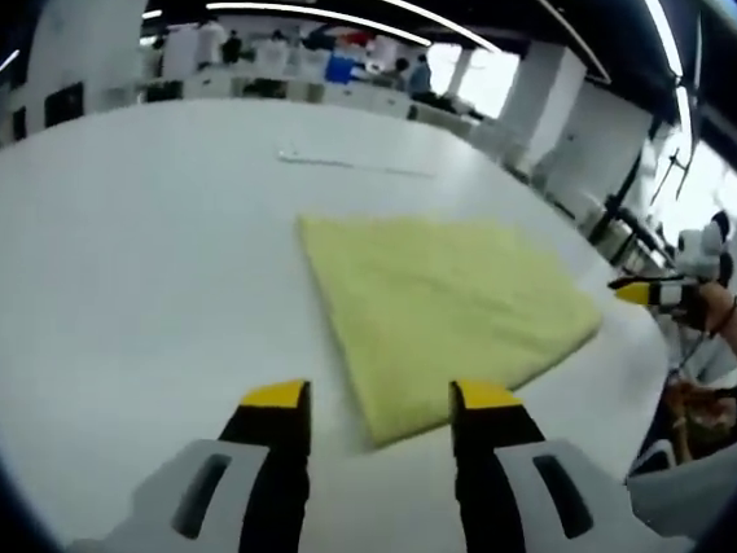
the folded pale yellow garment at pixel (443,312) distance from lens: 227 mm
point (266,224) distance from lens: 259 mm
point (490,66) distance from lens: 3872 mm
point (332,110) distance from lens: 781 mm
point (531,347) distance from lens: 226 mm
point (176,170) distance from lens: 299 mm
